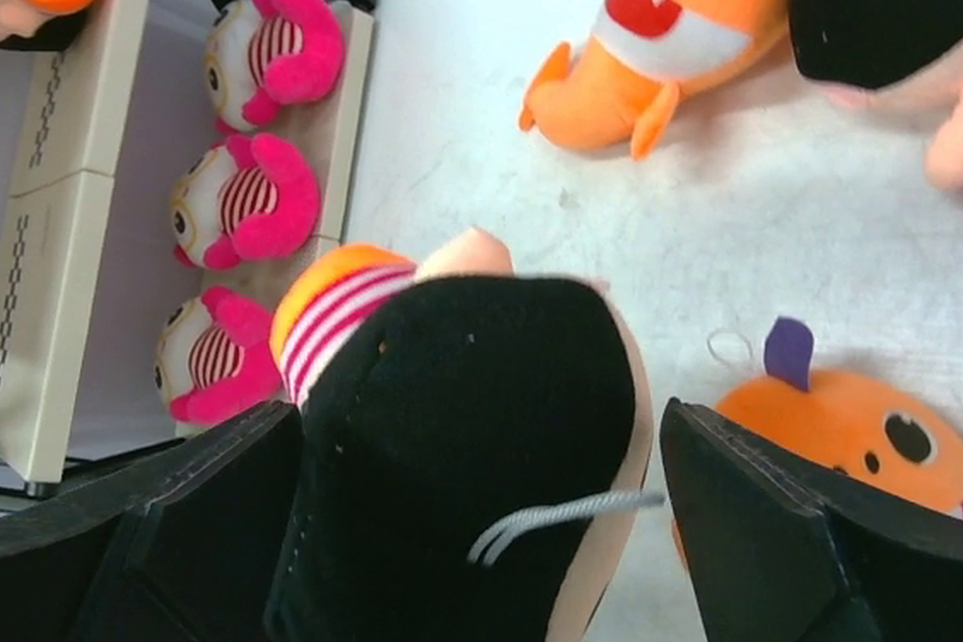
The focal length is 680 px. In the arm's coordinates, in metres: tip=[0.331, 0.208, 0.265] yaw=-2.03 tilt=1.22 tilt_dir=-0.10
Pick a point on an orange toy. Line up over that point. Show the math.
Orange toy: pixel (695, 7)
Where the gripper would land: (468, 406)
Gap right in the image: about -0.020 m, after correcting for the viewing angle (in raw pixels, the point is right of the landing spot)
Gap up in the image: about 0.210 m
Image right, in the arm's axes = (cos(yaw), sin(yaw)) = (cos(-2.03), sin(-2.03)) = (-0.443, -0.896)
Image up, in the arm's axes = (-sin(yaw), cos(yaw)) = (0.896, -0.443)
Move = gap right * image right + gap up * image up = -0.020 * (-0.443, -0.896) + 0.210 * (0.896, -0.443) = (0.197, -0.075) m
New position = tip + move = (0.331, 0.208) + (0.197, -0.075) = (0.528, 0.133) m
Length of the move = sqrt(0.197^2 + (-0.075)^2) = 0.211 m
Already lined up (within 0.02 m)? 0.211 >= 0.02, so no
